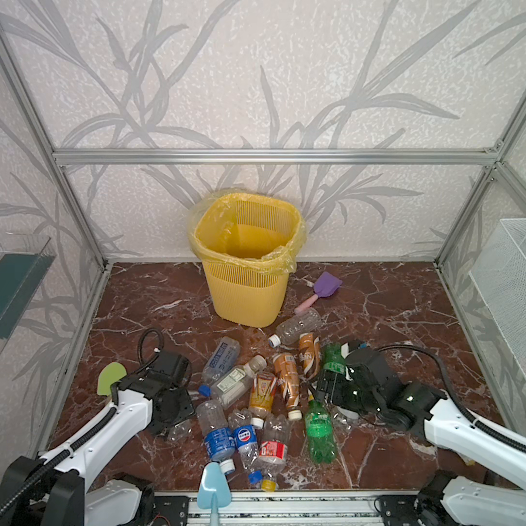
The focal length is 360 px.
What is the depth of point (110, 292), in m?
1.16
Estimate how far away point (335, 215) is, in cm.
115.5
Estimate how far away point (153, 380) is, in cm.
64.3
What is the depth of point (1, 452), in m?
0.80
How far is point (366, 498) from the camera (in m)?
0.79
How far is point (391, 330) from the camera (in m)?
1.07
